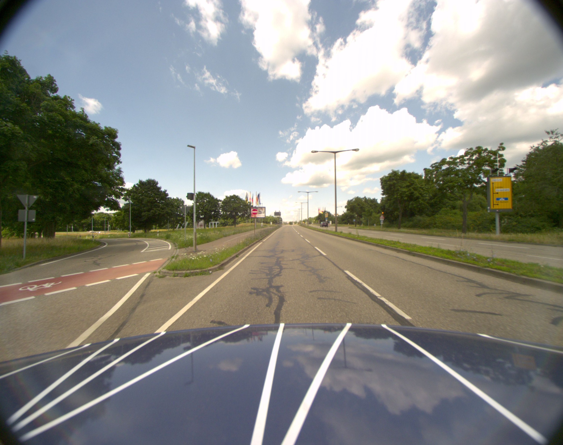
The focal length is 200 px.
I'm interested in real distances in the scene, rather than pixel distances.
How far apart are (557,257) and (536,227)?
16.6m

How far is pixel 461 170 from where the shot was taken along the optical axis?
19.9 metres

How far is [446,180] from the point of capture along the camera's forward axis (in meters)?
20.1

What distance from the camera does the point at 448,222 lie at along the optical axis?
1188 inches

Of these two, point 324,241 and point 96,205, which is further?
point 96,205

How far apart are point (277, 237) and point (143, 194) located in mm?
45484

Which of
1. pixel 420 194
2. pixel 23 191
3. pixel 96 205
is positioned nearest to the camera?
pixel 23 191

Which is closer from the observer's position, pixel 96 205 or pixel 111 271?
pixel 111 271

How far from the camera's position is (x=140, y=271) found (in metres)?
7.64

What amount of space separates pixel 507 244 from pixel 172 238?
3144 centimetres

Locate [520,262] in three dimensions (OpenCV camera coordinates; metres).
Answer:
(9.59, 1.50, 7.96)

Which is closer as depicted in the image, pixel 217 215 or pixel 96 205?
pixel 96 205

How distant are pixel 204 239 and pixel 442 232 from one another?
92.0 feet

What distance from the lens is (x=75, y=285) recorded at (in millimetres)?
6154

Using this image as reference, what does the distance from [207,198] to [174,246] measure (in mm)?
56570

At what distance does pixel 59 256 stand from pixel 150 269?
9311 mm

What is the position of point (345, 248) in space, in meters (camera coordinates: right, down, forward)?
(3.93, 1.49, 12.25)

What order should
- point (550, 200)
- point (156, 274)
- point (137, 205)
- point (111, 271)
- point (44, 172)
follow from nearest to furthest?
point (156, 274) → point (111, 271) → point (44, 172) → point (550, 200) → point (137, 205)

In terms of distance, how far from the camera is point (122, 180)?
23980 millimetres

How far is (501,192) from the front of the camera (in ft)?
56.9

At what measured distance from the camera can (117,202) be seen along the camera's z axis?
24.0 metres

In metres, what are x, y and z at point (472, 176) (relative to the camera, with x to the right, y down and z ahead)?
(18.48, -4.64, 19.24)

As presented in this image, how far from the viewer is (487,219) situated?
81.3 feet
